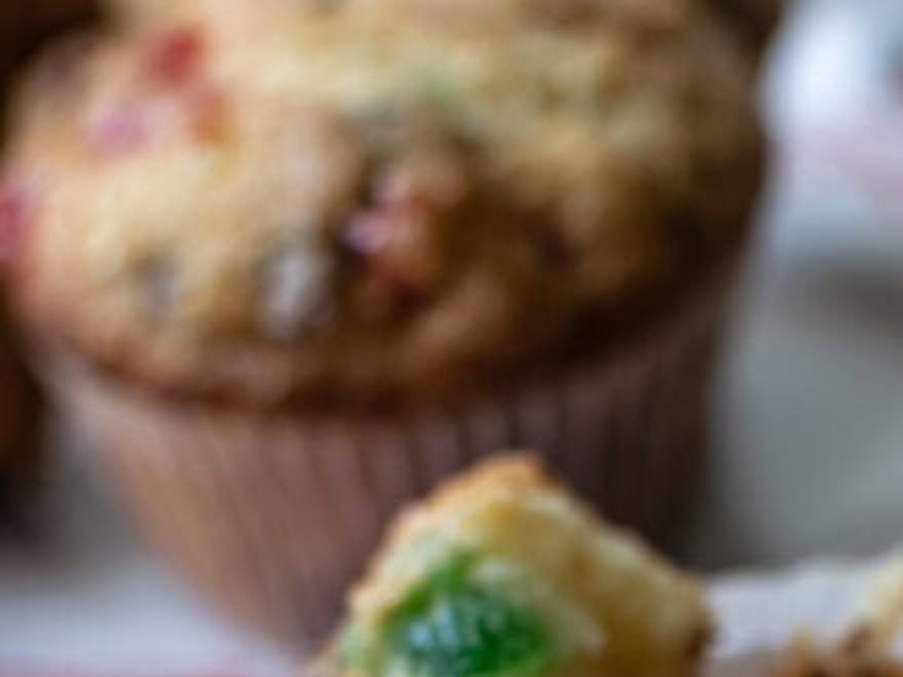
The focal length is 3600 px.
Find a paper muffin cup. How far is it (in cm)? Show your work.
Location: (370, 464)
Opposite edges: (124, 503), (704, 409)
Span in pixels = sqrt((704 - 124)**2 + (503 - 409)**2) = 588 px
Real span ~ 6.2 cm
Distance = focal length * real span / span in pixels = 3600 * 6.2 / 588 = 38.0 cm
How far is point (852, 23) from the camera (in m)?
0.51
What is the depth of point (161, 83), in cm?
38.5
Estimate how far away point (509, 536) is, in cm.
26.4
